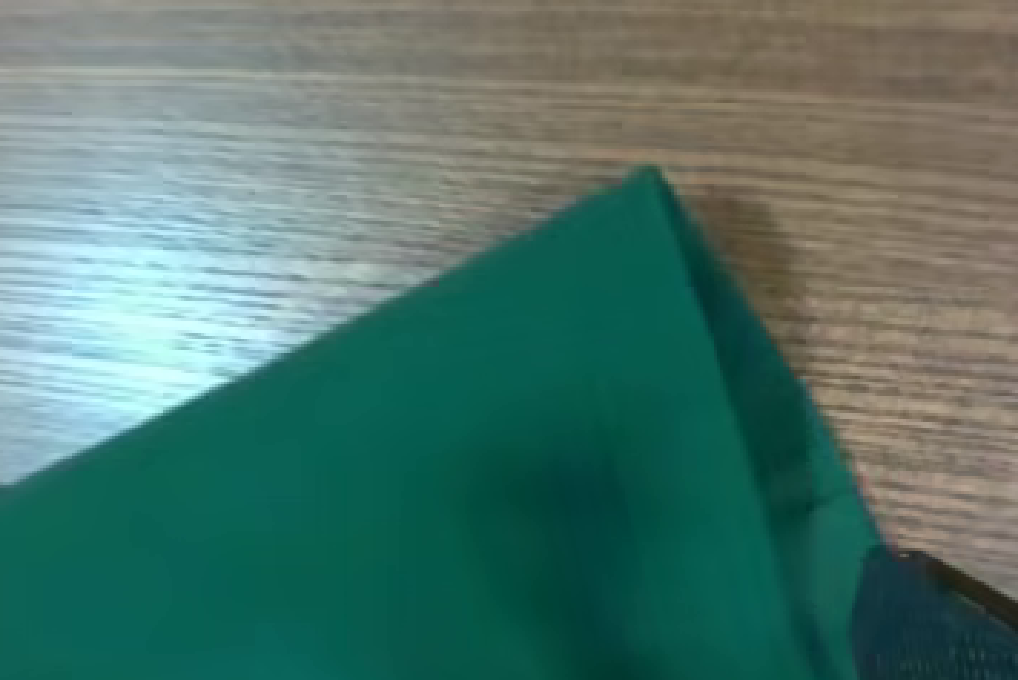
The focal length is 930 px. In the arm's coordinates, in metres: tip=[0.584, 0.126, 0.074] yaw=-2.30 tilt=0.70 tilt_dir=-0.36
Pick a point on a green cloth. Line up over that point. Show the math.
Green cloth: pixel (480, 543)
Spot straight below the gripper: (554, 532)
Error right in the picture ~ -0.014 m
Error up in the picture ~ -0.003 m
Picture right, in the arm's axes = (cos(yaw), sin(yaw)) = (cos(-2.30), sin(-2.30)) = (-0.666, -0.746)
Picture up, in the arm's axes = (-sin(yaw), cos(yaw)) = (0.746, -0.666)
Move = error right * picture right + error up * picture up = -0.014 * (-0.666, -0.746) + (-0.003) * (0.746, -0.666) = (0.007, 0.012) m
Target = tip + move = (0.584, 0.126) + (0.007, 0.012) = (0.591, 0.138) m
Length of the move = sqrt(0.007**2 + 0.012**2) = 0.014 m
Lined up already (within 0.02 m)? 0.014 < 0.02, so yes
